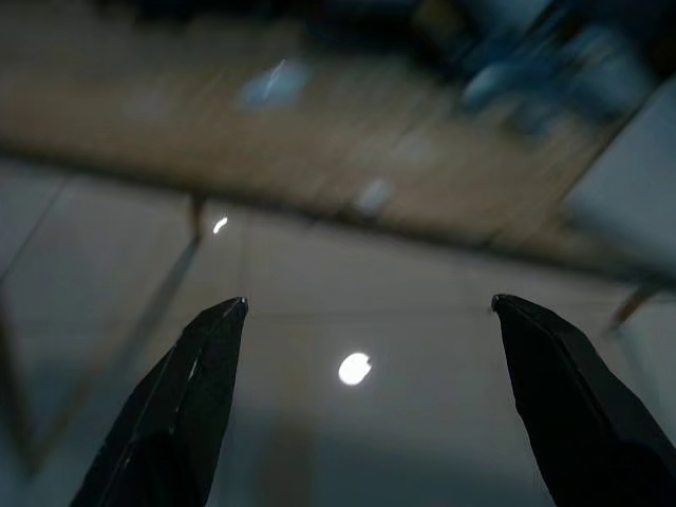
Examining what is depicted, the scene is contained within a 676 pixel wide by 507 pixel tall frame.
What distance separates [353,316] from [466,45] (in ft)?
2.644

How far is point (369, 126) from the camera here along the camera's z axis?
0.157m

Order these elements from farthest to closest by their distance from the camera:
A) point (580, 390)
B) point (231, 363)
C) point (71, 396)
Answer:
point (71, 396), point (231, 363), point (580, 390)

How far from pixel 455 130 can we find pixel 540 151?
31 millimetres

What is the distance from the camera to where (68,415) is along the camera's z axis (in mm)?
771

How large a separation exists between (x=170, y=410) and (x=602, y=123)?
0.613ft

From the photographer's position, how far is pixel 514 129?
162 mm

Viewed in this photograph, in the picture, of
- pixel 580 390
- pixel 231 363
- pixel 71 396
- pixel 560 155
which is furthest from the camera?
pixel 71 396

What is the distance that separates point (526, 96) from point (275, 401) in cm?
77.0

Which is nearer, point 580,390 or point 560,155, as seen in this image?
point 580,390

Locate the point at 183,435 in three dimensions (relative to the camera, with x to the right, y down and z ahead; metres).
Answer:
(-0.025, 0.031, 0.069)

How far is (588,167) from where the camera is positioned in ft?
0.490

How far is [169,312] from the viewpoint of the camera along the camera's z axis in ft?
3.037

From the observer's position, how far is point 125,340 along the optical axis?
34.23 inches

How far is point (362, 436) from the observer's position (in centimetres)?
80.0

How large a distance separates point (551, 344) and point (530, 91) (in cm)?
13.5

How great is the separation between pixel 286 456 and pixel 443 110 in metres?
0.761

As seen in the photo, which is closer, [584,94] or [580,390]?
[580,390]

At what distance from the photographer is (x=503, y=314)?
0.106 meters

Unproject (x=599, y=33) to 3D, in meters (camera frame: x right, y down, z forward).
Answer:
(0.116, -0.096, 0.189)

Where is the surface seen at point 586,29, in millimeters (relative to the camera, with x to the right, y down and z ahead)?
(109, -97, 187)

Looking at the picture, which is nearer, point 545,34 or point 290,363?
point 545,34

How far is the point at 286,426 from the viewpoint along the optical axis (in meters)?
0.803
